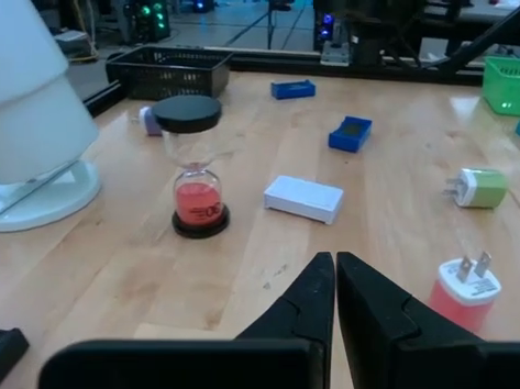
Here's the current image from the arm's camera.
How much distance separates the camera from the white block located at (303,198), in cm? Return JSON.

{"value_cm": 29.5}

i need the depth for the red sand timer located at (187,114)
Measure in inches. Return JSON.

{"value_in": 8.9}

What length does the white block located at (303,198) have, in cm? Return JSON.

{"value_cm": 6.3}

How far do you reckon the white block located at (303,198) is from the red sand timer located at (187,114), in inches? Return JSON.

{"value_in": 4.5}

